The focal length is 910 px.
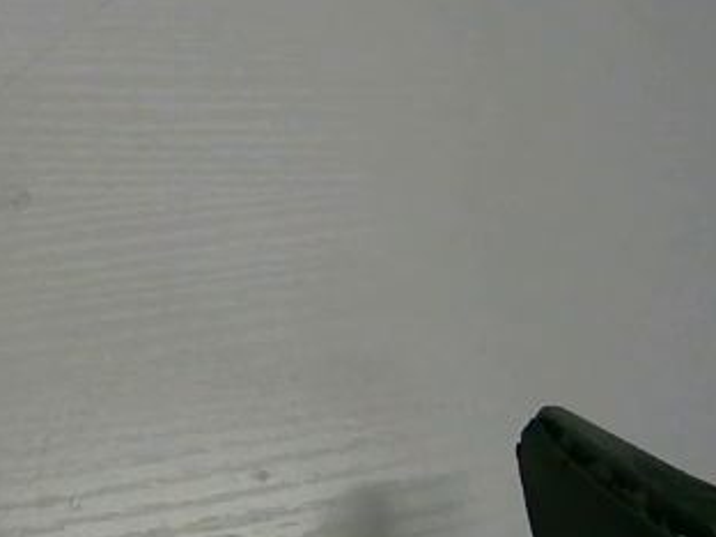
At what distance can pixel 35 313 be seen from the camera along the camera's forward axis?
0.572ft

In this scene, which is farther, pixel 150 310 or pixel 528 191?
pixel 528 191

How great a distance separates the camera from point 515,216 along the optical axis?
0.718 feet

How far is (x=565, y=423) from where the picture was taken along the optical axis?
0.139 meters

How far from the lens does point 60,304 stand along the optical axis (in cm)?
17.7

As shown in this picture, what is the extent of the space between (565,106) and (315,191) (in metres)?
0.073

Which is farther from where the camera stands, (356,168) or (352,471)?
(356,168)

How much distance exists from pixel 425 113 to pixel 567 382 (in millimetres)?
71

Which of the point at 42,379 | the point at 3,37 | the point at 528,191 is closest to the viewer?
the point at 42,379

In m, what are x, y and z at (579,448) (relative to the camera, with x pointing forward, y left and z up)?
(0.129, -0.031, -0.025)

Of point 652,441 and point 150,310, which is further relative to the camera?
point 652,441

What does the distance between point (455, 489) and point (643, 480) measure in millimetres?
81

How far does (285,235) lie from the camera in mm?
198

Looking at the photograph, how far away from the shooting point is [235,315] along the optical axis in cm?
18.8

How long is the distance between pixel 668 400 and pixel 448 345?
0.054 meters

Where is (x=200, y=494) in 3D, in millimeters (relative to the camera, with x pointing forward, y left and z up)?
(172, 31, -44)

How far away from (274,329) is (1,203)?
0.205 feet

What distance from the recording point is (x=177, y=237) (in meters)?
0.190

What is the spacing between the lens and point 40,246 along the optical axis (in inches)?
7.07

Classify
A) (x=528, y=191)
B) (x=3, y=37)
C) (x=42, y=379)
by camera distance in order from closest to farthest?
1. (x=42, y=379)
2. (x=3, y=37)
3. (x=528, y=191)

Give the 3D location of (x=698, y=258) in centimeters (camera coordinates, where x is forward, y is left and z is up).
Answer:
(23.1, -8.3, 0.2)

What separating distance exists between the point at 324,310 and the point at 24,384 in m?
0.064

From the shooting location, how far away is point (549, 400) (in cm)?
20.4
